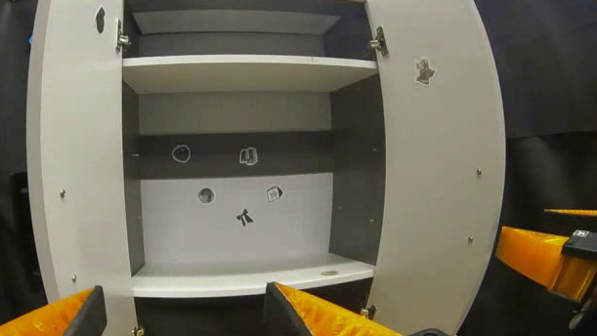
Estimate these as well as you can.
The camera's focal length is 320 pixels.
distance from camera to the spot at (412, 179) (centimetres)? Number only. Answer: 45.7
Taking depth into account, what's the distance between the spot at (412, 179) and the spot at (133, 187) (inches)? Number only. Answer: 19.8
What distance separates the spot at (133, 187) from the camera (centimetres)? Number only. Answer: 54.4
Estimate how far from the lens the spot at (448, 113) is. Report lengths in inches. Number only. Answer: 14.6
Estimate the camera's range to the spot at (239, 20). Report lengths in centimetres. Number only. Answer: 58.1
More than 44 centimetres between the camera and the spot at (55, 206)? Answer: no
